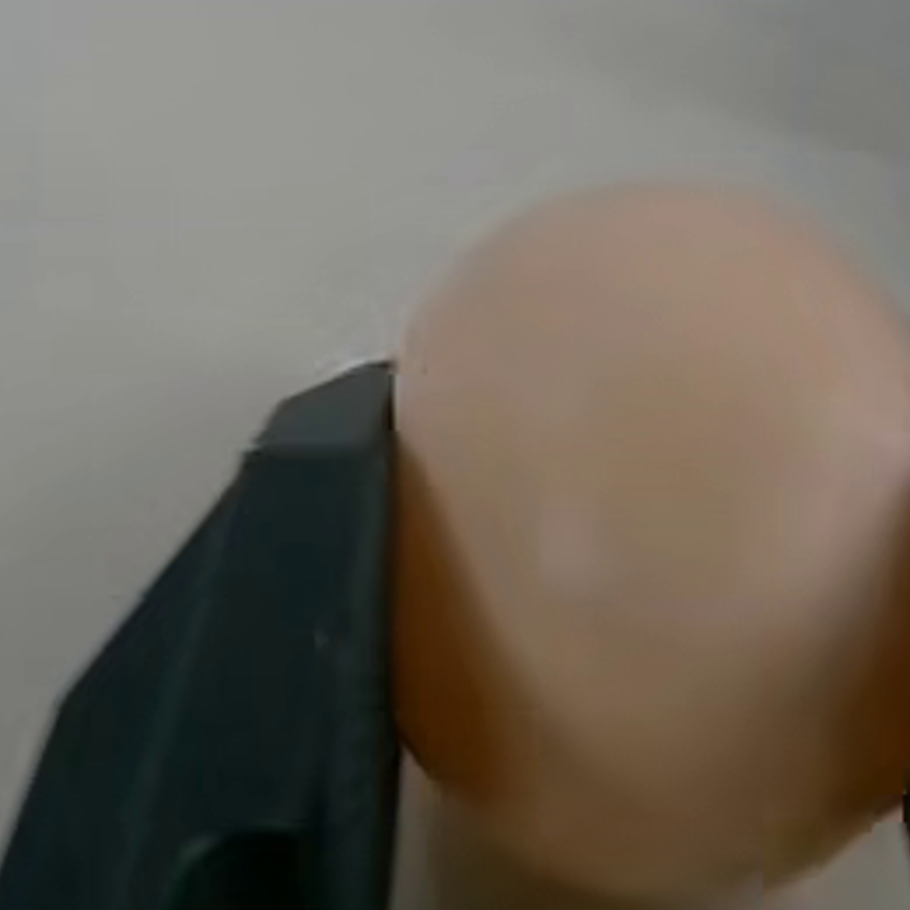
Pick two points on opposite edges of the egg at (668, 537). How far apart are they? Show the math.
Actual span ≈ 4.5 cm
Endpoints: (668, 187), (668, 901)
Span in pixels = 901 − 187 = 714 px
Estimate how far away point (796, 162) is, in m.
0.165
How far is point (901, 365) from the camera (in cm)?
8.6
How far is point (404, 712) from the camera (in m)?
0.084
